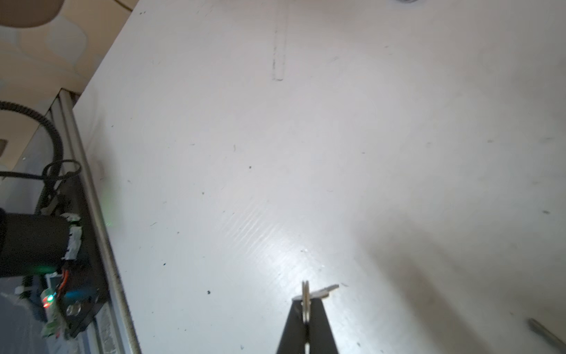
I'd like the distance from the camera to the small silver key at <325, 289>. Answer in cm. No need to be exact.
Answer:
15
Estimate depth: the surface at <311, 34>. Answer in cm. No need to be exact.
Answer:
20
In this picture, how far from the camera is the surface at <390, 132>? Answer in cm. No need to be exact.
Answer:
15
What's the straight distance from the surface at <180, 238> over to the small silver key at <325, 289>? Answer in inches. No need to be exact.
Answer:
6
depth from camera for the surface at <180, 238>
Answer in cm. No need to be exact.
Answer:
24
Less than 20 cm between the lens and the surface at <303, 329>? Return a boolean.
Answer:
true
